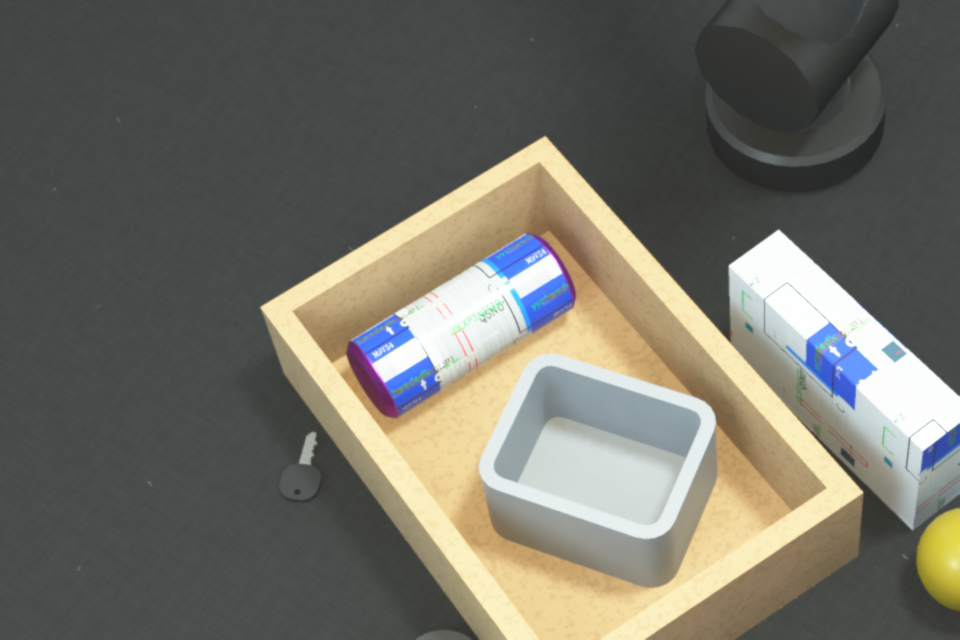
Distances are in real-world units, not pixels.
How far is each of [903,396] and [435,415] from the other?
11.21 inches

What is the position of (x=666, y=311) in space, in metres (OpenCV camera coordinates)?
(0.106, -0.005, 1.247)

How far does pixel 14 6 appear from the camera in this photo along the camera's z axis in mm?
1520

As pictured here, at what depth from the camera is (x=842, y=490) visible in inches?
45.96

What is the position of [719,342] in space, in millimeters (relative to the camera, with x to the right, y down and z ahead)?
(133, 13, 1225)

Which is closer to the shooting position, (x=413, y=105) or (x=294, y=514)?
(x=294, y=514)

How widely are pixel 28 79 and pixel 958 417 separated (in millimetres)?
678

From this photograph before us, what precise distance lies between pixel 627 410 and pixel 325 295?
7.38 inches

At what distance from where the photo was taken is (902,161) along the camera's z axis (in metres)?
1.369

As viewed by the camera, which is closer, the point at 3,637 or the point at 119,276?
the point at 3,637

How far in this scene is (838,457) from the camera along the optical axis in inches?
49.67

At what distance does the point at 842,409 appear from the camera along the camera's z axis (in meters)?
1.214

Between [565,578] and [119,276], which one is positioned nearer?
[565,578]

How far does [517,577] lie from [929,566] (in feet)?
0.752

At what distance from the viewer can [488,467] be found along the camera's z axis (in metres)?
1.211

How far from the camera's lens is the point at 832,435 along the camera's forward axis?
1.249 meters

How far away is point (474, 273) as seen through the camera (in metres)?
1.294

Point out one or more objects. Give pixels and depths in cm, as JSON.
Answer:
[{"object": "bin", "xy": [601, 467], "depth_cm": 126.9}, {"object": "box", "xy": [847, 378], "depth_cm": 118.3}]
